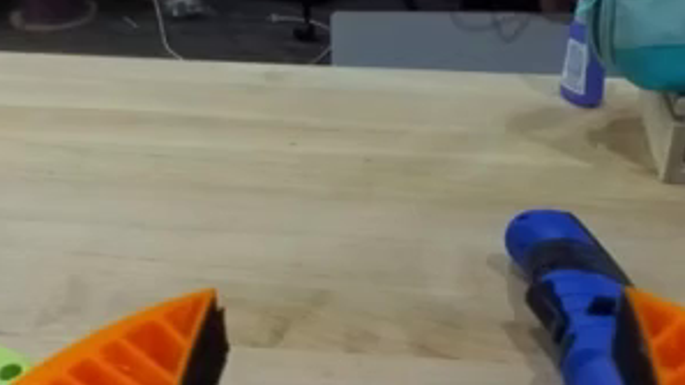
| nearer the camera, the blue screwdriver @ (582, 349) or point (480, 319) | The blue screwdriver @ (582, 349). |
| distant one of point (33, 238), point (409, 130) | Point (409, 130). |
| camera range to point (174, 102) | 0.625 meters. |
| point (252, 123) camera distance | 0.596 meters. |
| point (420, 141) camera range | 0.569 meters. |
| estimated 3D distance, the blue screwdriver @ (582, 349) to point (252, 123) | 0.318 meters. |
| distance from camera to point (206, 139) | 0.579 meters. |
